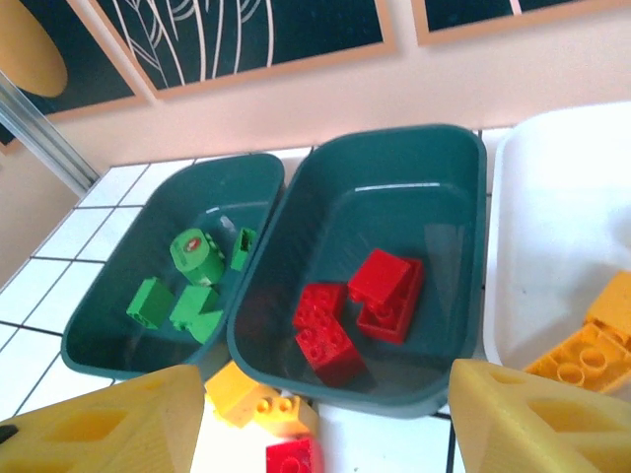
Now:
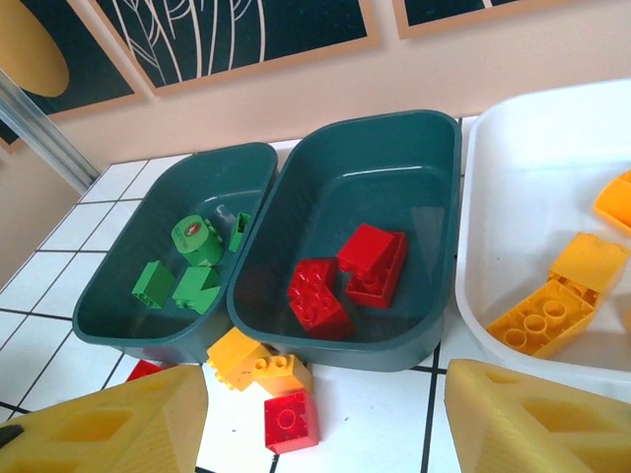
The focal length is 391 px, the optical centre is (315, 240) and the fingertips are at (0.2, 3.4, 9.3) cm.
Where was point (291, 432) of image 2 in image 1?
out of view
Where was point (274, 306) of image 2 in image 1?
[278, 337]
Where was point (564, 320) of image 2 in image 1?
[604, 372]
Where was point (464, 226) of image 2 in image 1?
[493, 255]
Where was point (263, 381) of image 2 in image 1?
[265, 424]
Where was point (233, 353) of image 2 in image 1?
[232, 389]
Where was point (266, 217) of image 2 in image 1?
[272, 238]
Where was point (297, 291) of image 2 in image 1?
[303, 321]
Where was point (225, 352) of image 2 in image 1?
[224, 387]
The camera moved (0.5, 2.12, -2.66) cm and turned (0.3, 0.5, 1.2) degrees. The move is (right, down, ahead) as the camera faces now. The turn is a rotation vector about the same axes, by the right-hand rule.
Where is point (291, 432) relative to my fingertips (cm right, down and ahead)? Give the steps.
Match in image 1: out of view, so can't triangulate
Depth ≈ 25.6 cm
Right of the camera = (x - centre x) · depth / focal length = (291 - 315) · 25.6 / 391 = -1.6 cm
Down from the camera = (y - centre y) · depth / focal length = (432 - 240) · 25.6 / 391 = 12.6 cm
From the fingertips = (right, down, depth) - fingertips = (-1.6, 12.6, 25.6) - (0.2, 3.4, 9.3) = (-1.8, 9.2, 16.3) cm
Is that point where the fingertips would close? no
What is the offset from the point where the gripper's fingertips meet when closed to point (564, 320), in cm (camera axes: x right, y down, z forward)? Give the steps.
Match in image 1: (604, 372)
Lens distortion: small
Without the rotation = (604, 372) rotated by (-0.3, -0.5, -1.2) degrees = (602, 367)
Parallax in y = 367 - 320 = 47 px
Pixels from centre = 367 - 240 = 127 px
Depth = (focal length · move down - pixels from centre · move ahead) / parallax = (391 · 2.12 - 127 · (-2.66)) / 47 = (828.92 - (-337.82)) / 47 = 1166.74 / 47 = 24.8 cm
Right of the camera ≈ 16.0 cm
Down from the camera ≈ 5.2 cm
From the fingertips = (right, down, depth) - fingertips = (16.0, 5.2, 24.8) - (0.2, 3.4, 9.3) = (15.8, 1.8, 15.5) cm
Is that point where the fingertips would close? no
